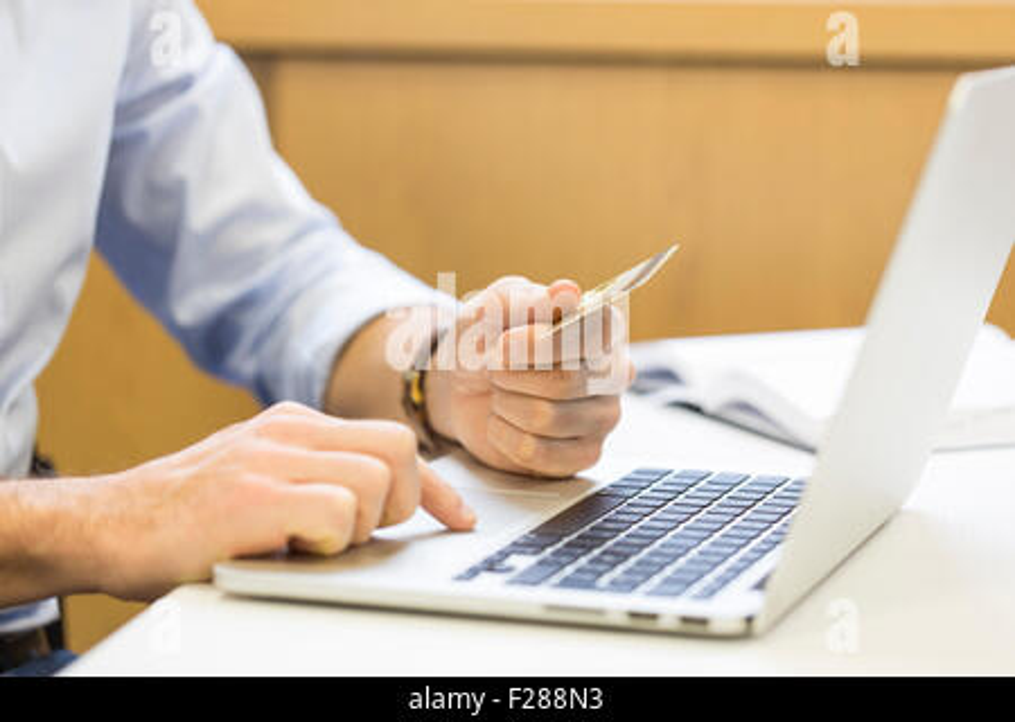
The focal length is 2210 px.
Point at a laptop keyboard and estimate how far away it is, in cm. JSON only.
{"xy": [655, 533], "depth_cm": 94.5}
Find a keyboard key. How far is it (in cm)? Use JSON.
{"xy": [580, 515], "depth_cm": 98.8}
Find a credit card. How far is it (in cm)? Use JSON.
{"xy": [616, 287], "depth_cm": 95.2}
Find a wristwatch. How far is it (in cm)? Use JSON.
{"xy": [420, 395], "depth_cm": 123.6}
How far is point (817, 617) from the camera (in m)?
0.87
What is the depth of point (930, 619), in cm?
87.8
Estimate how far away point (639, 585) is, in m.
0.87
